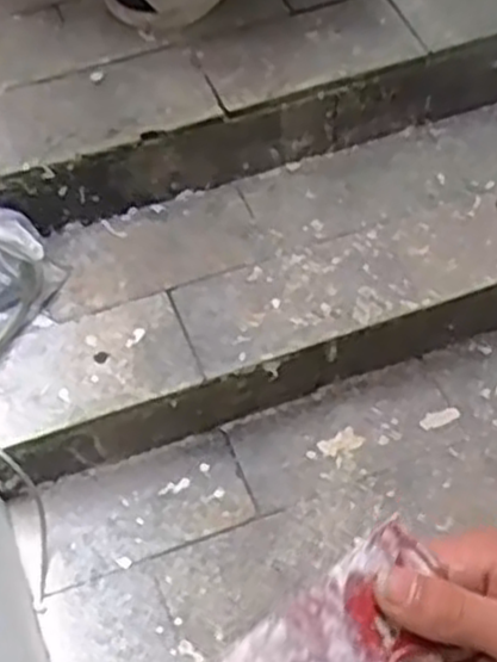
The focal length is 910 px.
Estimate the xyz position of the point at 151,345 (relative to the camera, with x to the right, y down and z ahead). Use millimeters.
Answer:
(-121, 19, 1166)

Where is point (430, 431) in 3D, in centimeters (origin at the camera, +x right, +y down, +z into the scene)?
(25.1, 13.8, 123.4)

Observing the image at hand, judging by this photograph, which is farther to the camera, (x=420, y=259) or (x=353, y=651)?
(x=420, y=259)

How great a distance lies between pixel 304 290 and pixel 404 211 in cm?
19.4

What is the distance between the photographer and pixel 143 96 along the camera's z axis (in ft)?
4.054

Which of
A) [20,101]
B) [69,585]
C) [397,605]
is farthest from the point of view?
[20,101]

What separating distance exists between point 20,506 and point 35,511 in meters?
0.025

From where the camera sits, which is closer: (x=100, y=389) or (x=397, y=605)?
(x=397, y=605)

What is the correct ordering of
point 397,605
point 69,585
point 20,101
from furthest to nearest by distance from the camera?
point 20,101
point 69,585
point 397,605

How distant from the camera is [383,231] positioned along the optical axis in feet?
4.114

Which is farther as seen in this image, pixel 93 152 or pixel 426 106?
pixel 426 106

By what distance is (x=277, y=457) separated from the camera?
1.219 m

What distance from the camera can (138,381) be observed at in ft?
3.730

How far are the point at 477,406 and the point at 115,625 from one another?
56.5 centimetres

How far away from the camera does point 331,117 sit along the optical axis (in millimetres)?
1290

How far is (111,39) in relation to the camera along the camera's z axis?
1.317m

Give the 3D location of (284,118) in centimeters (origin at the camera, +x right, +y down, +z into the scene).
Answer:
(5.0, -28.9, 127.2)

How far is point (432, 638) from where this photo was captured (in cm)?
32.6

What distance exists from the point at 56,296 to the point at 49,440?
0.673 feet

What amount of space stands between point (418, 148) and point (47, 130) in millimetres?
524

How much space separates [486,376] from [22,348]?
2.077ft

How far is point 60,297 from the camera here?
1218 mm

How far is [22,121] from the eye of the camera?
1.221m
